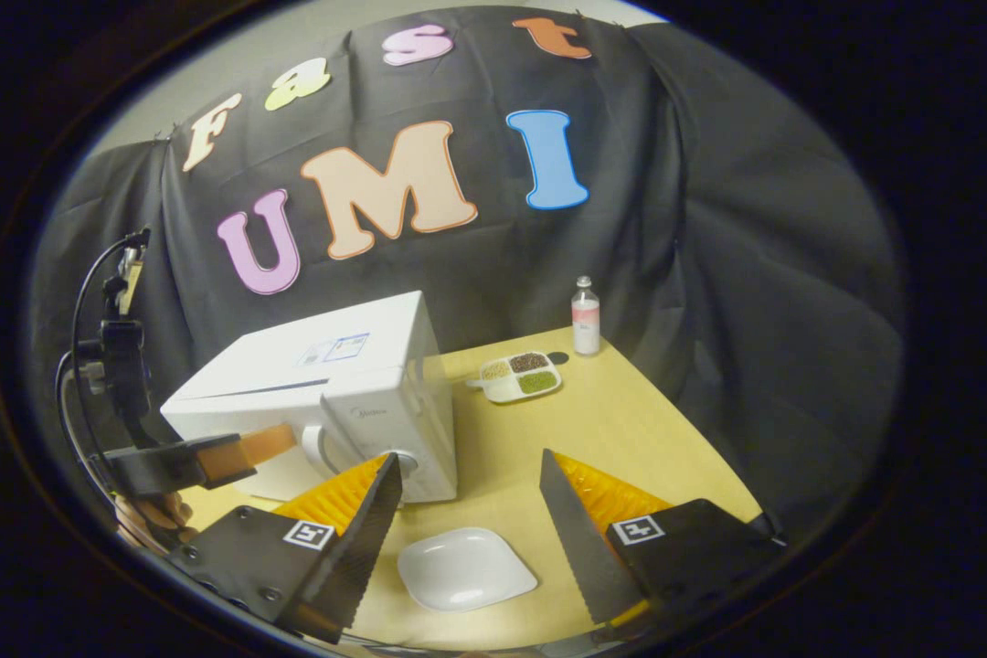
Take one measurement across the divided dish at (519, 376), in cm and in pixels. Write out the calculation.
True size: about 16.5 cm
Edges: (477, 387), (555, 368)
Apparent size = sqrt((555 - 477)^2 + (387 - 368)^2) = 80 px
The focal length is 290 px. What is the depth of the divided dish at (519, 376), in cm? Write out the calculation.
Depth = focal length * true size / apparent size = 290 * 16.5 / 80 = 59.8 cm
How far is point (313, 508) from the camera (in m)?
0.079
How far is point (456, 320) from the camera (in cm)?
71.2
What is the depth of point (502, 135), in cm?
49.3
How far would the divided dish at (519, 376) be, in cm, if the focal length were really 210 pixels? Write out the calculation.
Depth = focal length * true size / apparent size = 210 * 16.5 / 80 = 43.3 cm
